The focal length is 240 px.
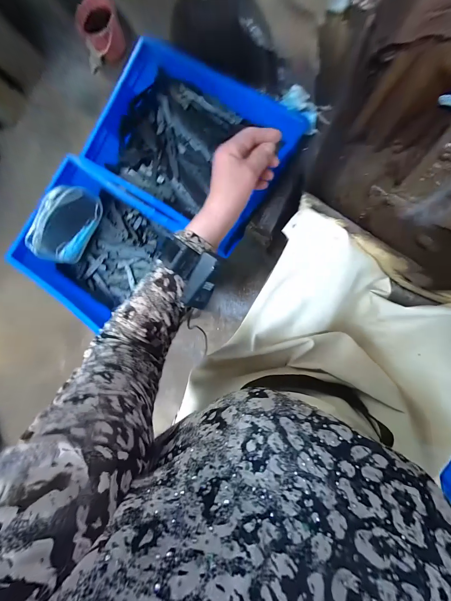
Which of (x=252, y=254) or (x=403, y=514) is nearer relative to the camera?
(x=403, y=514)

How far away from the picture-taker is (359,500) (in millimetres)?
174

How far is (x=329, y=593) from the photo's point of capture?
0.135m

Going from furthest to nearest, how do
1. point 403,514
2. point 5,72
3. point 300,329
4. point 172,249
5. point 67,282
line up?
point 5,72 > point 67,282 > point 300,329 > point 172,249 > point 403,514

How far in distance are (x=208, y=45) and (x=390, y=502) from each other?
28.13 inches

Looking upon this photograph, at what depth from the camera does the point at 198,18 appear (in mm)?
419

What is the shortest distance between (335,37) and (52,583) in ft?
2.202

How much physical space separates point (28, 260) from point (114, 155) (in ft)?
1.122

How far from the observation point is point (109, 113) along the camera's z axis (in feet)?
1.828

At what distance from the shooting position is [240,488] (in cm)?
16.4

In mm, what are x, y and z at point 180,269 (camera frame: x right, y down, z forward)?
(-56, -39, 298)

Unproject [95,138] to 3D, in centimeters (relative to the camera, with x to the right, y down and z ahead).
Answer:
(-30.6, -38.0, 56.4)

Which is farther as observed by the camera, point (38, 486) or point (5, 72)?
point (5, 72)

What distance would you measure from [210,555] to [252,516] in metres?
0.033

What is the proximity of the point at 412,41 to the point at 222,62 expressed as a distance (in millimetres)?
335

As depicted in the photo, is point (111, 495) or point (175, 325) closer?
point (111, 495)

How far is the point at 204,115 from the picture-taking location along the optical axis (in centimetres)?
55.4

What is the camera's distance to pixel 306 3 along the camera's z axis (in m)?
0.305

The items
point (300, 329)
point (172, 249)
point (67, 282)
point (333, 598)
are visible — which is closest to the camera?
point (333, 598)

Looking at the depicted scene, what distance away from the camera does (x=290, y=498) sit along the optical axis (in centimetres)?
16.6

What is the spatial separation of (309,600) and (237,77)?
2.383ft

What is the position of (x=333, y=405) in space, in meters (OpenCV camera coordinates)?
(0.149, 0.146, 0.332)

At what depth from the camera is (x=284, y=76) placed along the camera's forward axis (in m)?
0.454
